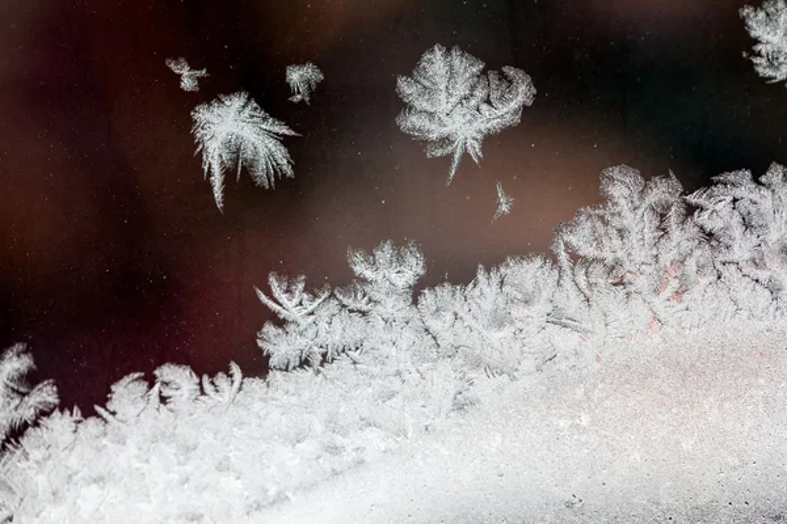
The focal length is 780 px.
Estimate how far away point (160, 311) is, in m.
0.084
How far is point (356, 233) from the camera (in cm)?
8.2
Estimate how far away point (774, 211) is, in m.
0.077
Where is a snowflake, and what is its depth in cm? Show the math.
Location: (459, 102)
Endpoints: (399, 114), (534, 93)
Apparent size = √((534 − 399)² + (114 − 93)²) = 137 px
Real size ≈ 1.4 cm
Depth = focal length × real size ÷ apparent size = 780 × 1.4 ÷ 137 = 8.0 cm
